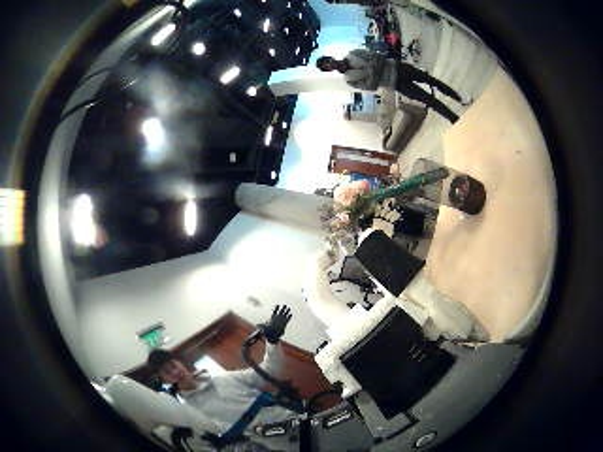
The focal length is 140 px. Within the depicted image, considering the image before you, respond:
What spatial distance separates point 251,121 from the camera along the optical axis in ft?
11.596

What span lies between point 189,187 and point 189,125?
1282 millimetres

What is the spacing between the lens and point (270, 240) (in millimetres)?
2938

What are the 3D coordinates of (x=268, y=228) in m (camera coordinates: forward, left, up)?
(3.276, 0.649, -0.148)

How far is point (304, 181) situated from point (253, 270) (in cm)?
321.5

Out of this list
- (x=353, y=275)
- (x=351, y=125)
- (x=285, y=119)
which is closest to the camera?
(x=353, y=275)

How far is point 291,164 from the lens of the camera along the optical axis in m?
4.582

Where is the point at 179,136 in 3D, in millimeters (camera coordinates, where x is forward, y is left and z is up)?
(1920, 2204, 1630)

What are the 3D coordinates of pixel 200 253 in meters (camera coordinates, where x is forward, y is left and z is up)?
(2.460, 1.899, -0.613)

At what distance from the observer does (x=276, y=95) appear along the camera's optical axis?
13.207 ft

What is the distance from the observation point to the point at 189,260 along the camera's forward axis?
2.140 metres

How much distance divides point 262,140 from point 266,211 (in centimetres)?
254.7

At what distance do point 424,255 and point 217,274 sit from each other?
3.044 m

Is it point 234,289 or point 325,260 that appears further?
point 234,289

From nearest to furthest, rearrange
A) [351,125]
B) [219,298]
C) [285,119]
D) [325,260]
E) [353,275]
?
1. [325,260]
2. [219,298]
3. [353,275]
4. [351,125]
5. [285,119]

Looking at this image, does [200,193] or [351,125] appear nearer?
[200,193]

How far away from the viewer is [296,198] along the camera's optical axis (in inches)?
118.43

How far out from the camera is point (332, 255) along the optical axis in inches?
24.61

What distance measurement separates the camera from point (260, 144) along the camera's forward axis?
4118 millimetres

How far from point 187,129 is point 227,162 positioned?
1320mm

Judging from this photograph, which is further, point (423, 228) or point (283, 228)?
point (283, 228)

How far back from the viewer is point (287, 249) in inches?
107.35

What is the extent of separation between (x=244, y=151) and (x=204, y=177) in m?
1.518
